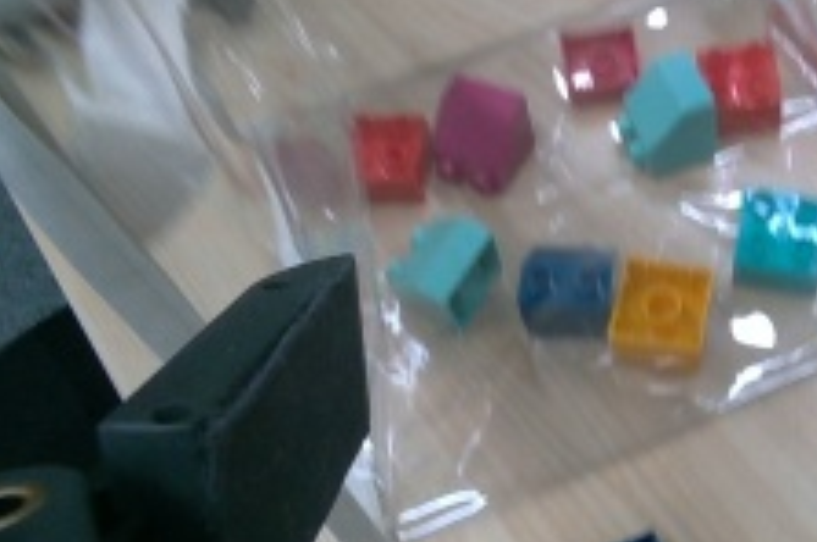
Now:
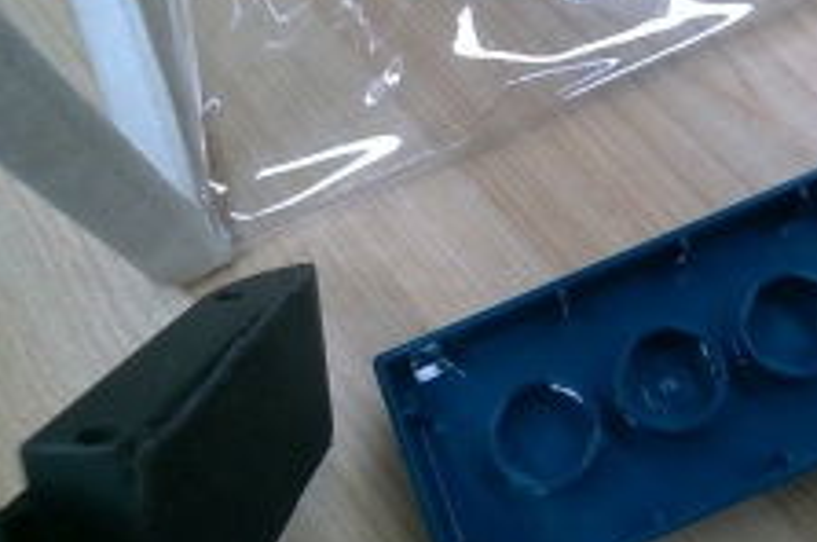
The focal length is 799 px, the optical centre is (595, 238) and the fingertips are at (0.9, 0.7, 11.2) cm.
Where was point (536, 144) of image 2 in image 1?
[531, 505]
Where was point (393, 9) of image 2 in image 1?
[466, 430]
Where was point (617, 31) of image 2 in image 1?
[567, 449]
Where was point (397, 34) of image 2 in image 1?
[469, 444]
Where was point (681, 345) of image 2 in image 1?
out of view
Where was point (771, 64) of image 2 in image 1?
[634, 469]
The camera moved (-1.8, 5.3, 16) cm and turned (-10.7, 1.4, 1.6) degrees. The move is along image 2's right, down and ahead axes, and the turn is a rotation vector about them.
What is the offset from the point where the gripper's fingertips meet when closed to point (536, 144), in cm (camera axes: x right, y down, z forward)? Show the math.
Same point in image 1: (531, 505)
Lens distortion: small
With the camera's turn undone = (531, 505) rotated by (10.7, -1.4, -1.6) degrees = (520, 349)
Parallax in y = 349 - 144 = 205 px
Pixels from centre = 349 - 238 = 111 px
Depth = (focal length * move down - pixels from centre * move ahead) / parallax = (799 * 5.3 - 111 * 16) / 205 = (4234.7 - 1776) / 205 = 2458.7 / 205 = 12.0 cm
Right of the camera = (x - centre x) * depth / focal length = (536 - 595) * 12.0 / 799 = -0.9 cm
Down from the camera = (y - centre y) * depth / focal length = (144 - 238) * 12.0 / 799 = -1.4 cm
From the fingertips = (right, down, depth) - fingertips = (-0.9, -1.4, 12.0) - (0.9, 0.7, 11.2) = (-1.8, -2.1, 0.8) cm
If I closed now, would that point be between the fingertips? maybe
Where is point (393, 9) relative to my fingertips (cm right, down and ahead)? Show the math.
Same point in image 1: (466, 430)
Lens distortion: small
With the camera's turn undone = (466, 430) rotated by (10.7, -1.4, -1.6) degrees = (453, 281)
Parallax in y = 281 - 9 = 272 px
Pixels from centre = 281 - 238 = 43 px
Depth = (focal length * move down - pixels from centre * move ahead) / parallax = (799 * 5.3 - 43 * 16) / 272 = (4234.7 - 688) / 272 = 3546.7 / 272 = 13.0 cm
Right of the camera = (x - centre x) * depth / focal length = (393 - 595) * 13.0 / 799 = -3.3 cm
Down from the camera = (y - centre y) * depth / focal length = (9 - 238) * 13.0 / 799 = -3.7 cm
From the fingertips = (right, down, depth) - fingertips = (-3.3, -3.7, 13.0) - (0.9, 0.7, 11.2) = (-4.2, -4.4, 1.8) cm
If I closed now, would that point be between the fingertips? no
